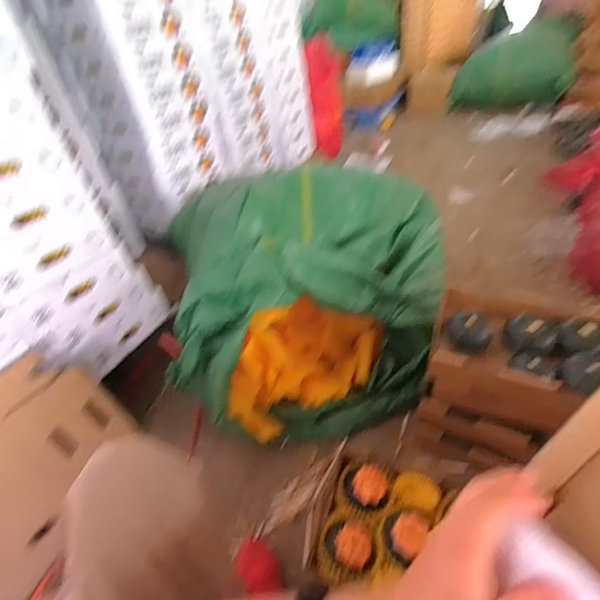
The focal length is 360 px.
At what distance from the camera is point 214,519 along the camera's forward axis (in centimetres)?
72.8

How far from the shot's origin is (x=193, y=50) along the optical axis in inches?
50.70

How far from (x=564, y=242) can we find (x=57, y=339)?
1.799 meters

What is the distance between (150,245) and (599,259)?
1577mm

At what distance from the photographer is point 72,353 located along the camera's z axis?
2.711ft

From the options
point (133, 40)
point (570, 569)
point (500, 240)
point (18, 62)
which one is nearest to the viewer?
point (570, 569)

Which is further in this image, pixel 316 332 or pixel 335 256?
pixel 316 332

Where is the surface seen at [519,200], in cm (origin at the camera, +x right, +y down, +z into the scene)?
(105.3, -47.9, 171.0)

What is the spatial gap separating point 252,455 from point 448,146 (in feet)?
8.009

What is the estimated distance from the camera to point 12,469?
0.681 meters

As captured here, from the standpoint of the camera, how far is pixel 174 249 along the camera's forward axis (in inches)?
55.44

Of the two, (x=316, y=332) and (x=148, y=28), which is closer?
(x=316, y=332)

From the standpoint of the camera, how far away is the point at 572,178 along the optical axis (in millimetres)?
1777

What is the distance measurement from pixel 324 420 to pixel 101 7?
125.8 cm

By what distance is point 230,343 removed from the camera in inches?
29.54

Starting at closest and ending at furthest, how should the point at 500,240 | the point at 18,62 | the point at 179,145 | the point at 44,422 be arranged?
the point at 18,62, the point at 44,422, the point at 179,145, the point at 500,240

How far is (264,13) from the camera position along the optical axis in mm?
1560

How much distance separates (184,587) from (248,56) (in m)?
1.792

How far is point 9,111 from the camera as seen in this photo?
0.626m

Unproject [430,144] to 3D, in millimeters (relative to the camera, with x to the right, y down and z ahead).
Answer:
(914, -1083, 2492)

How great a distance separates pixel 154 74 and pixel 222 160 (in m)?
0.436

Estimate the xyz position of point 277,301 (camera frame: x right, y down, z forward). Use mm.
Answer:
(-44, 3, 713)

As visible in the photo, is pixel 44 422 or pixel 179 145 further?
pixel 179 145
